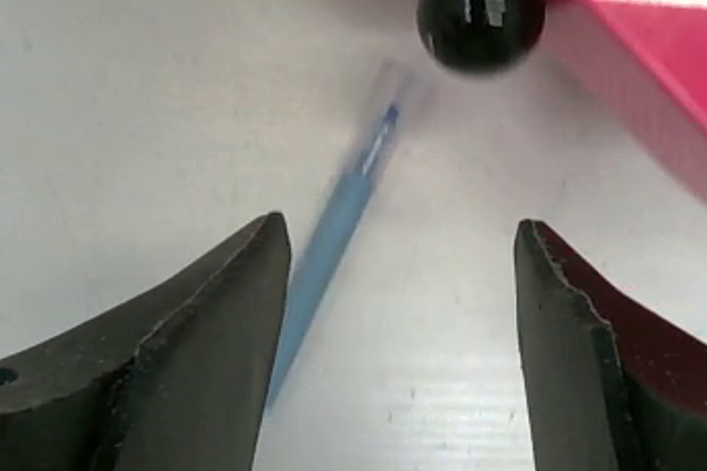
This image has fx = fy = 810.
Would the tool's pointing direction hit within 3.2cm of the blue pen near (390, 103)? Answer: No.
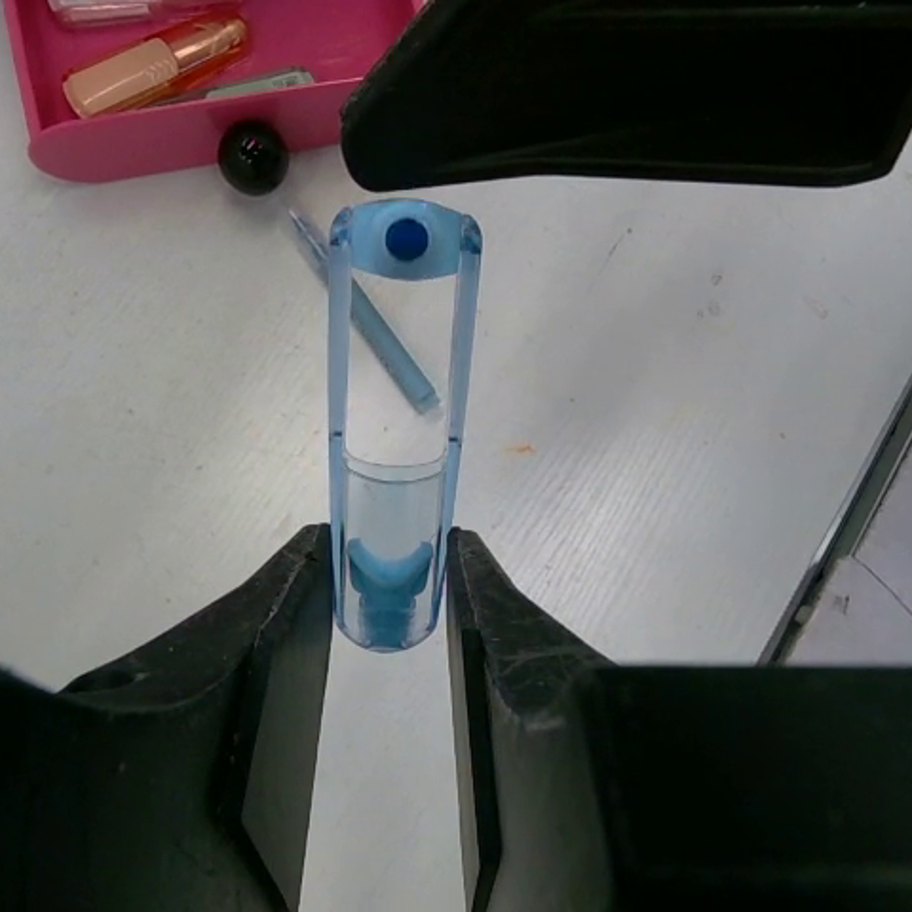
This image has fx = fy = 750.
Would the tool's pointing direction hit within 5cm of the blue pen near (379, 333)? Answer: No.
